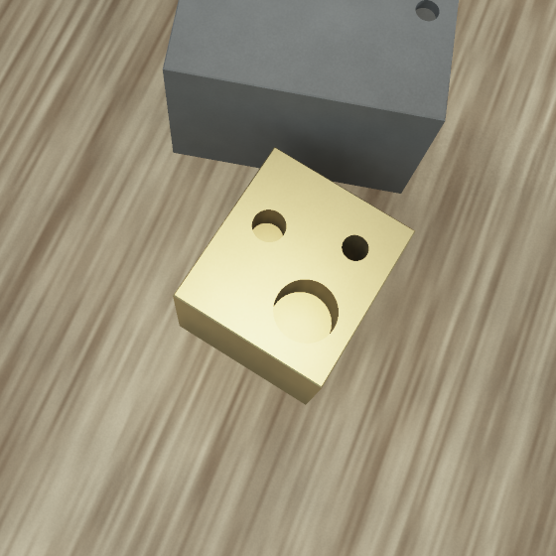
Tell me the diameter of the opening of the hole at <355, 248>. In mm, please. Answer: 10 mm
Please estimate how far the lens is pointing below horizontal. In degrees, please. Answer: 74 degrees
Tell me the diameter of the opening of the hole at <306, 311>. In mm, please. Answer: 24 mm
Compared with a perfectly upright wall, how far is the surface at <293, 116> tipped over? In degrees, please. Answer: 0 degrees
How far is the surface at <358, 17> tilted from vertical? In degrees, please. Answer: 90 degrees
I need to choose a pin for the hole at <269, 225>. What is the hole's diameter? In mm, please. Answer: 13 mm
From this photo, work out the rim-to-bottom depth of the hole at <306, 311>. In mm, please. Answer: 19 mm
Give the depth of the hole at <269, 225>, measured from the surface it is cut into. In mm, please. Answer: 15 mm
